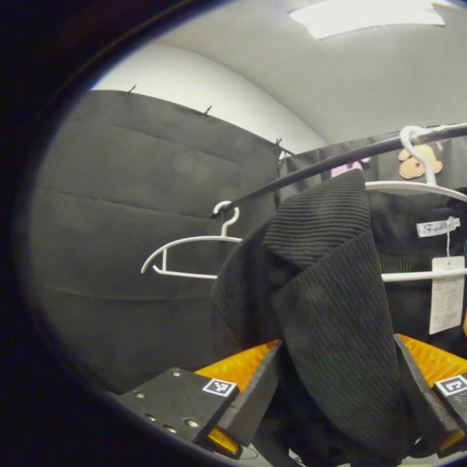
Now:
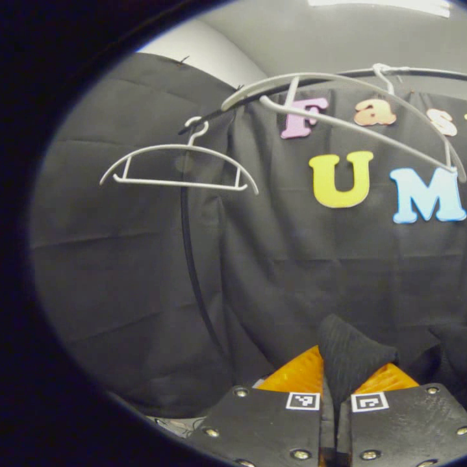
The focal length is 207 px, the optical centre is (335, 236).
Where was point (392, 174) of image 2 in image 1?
hidden
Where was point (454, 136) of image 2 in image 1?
out of view
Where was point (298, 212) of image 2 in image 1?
hidden
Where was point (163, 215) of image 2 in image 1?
[215, 280]
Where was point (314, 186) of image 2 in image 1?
hidden
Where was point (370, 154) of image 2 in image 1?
hidden
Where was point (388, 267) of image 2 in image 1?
hidden
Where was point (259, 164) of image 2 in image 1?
hidden
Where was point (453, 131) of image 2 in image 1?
out of view
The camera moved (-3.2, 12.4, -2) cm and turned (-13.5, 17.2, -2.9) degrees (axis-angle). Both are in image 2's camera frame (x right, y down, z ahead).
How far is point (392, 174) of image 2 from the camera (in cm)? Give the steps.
Same point in image 1: hidden, so can't triangulate
Depth by eye ≈ 93.6 cm
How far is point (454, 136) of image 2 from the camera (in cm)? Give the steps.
Same point in image 1: out of view, so can't triangulate
Depth by eye ≈ 88.1 cm
